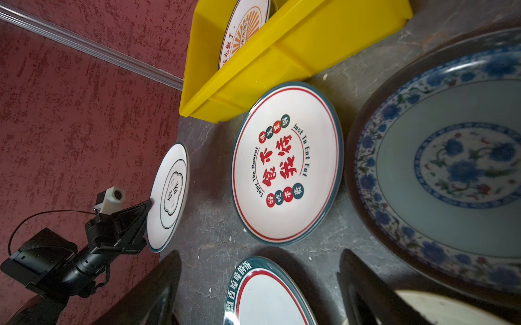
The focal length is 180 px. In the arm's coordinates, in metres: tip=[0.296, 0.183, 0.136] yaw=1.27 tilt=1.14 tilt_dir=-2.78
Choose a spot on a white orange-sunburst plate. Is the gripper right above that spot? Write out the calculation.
White orange-sunburst plate: at (250, 14)
Where the gripper would land: (363, 245)
Offset right in the image ≈ -0.104 m
Offset up in the image ≈ 0.352 m
Image right, in the arm's axes = (cos(yaw), sin(yaw)) = (cos(1.27), sin(1.27)) = (0.296, 0.955)
Image up, in the arm's axes = (-sin(yaw), cos(yaw)) = (-0.955, 0.296)
Move = offset right * image right + offset up * image up = -0.104 * (0.296, 0.955) + 0.352 * (-0.955, 0.296) = (-0.367, 0.005) m
Target = tip + move = (0.296, 0.183) + (-0.367, 0.005) = (-0.071, 0.188) m
Distance to move = sqrt((-0.367)^2 + 0.005^2) = 0.367 m
Lined up (within 0.02 m)? 0.367 >= 0.02, so no
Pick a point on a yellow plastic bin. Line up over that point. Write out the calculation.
Yellow plastic bin: at (315, 32)
Where the gripper would land: (363, 245)
Offset right in the image ≈ 0.020 m (as if seen from straight overhead; perspective puts the point's pixel left of the landing spot)
Offset up in the image ≈ 0.177 m
Image right, in the arm's axes = (cos(yaw), sin(yaw)) = (cos(1.27), sin(1.27)) = (0.296, 0.955)
Image up, in the arm's axes = (-sin(yaw), cos(yaw)) = (-0.955, 0.296)
Move = offset right * image right + offset up * image up = 0.020 * (0.296, 0.955) + 0.177 * (-0.955, 0.296) = (-0.163, 0.071) m
Target = tip + move = (0.296, 0.183) + (-0.163, 0.071) = (0.133, 0.254) m
Distance to move = sqrt((-0.163)^2 + 0.071^2) = 0.178 m
Lined up before the move (within 0.02 m)? 0.178 >= 0.02, so no
